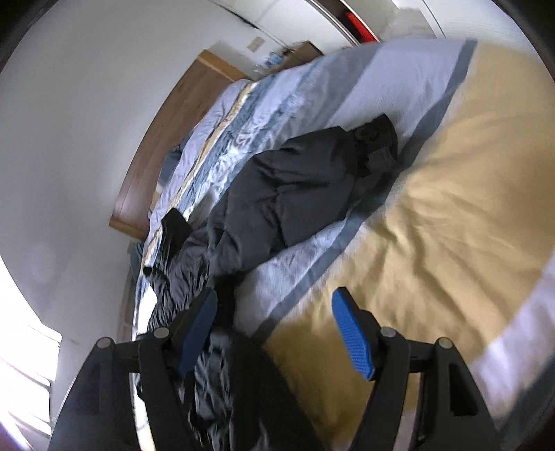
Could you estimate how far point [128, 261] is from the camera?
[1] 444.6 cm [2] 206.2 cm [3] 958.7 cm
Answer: 2
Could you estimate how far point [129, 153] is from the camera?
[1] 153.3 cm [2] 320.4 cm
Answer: 1
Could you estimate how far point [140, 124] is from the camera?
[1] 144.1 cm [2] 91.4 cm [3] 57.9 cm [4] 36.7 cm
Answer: 1
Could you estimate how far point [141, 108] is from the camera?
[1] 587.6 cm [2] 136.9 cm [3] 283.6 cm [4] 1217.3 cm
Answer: 2
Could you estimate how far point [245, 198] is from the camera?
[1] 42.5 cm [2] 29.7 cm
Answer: 2
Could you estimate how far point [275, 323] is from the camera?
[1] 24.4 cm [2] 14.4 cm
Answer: 1
